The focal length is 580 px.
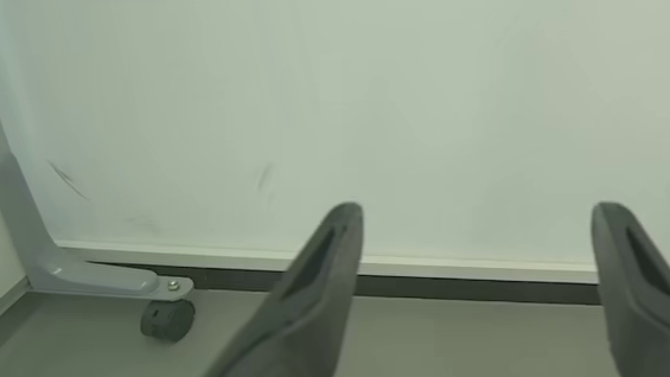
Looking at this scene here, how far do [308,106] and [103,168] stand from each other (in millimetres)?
283

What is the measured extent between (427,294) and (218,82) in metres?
0.392

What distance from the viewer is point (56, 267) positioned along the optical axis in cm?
78.4

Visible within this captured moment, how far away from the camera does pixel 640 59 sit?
59.6cm

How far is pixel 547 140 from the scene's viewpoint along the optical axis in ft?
2.186

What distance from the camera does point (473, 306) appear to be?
2.597ft

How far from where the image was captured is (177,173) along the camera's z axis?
0.785m

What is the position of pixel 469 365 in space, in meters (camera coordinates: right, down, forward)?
(0.169, 0.227, 0.705)

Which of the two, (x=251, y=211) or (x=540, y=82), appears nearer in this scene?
(x=540, y=82)

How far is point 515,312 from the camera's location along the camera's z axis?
0.775 meters

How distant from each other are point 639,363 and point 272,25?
24.93 inches

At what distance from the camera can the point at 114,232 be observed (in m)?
0.849

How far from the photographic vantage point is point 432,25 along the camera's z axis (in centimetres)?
63.1

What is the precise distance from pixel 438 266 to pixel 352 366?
0.569ft

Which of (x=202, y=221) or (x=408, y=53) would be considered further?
(x=202, y=221)

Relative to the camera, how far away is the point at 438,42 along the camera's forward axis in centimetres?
63.8

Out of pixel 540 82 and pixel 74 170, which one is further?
pixel 74 170

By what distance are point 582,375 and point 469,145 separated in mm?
327

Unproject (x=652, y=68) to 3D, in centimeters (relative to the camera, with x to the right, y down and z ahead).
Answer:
(36.2, -14.1, 59.7)

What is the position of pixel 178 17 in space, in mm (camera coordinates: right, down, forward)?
(-166, -188, 685)
